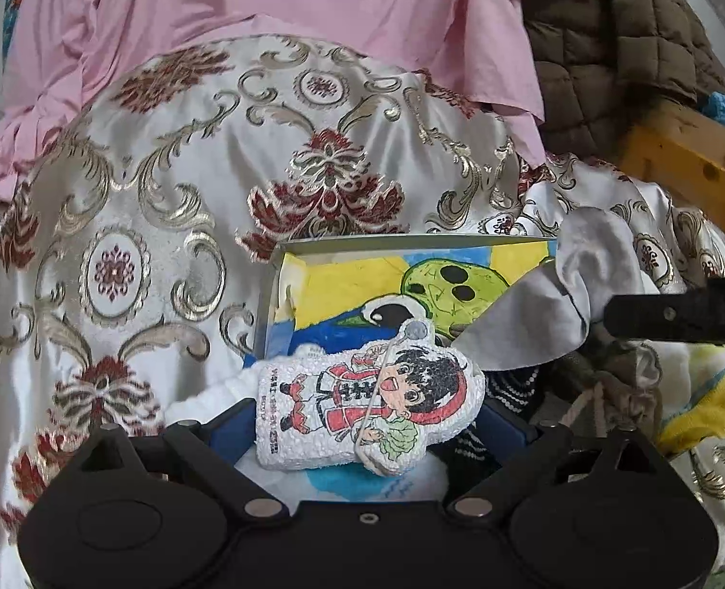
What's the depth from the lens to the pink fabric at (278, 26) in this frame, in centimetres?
42.1 cm
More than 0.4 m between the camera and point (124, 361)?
no
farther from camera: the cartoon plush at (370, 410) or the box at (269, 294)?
the box
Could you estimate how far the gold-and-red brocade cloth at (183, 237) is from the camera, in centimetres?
26.9 cm
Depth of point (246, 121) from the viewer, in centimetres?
31.6 cm
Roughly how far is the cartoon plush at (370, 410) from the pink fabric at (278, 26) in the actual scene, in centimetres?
55.5 cm
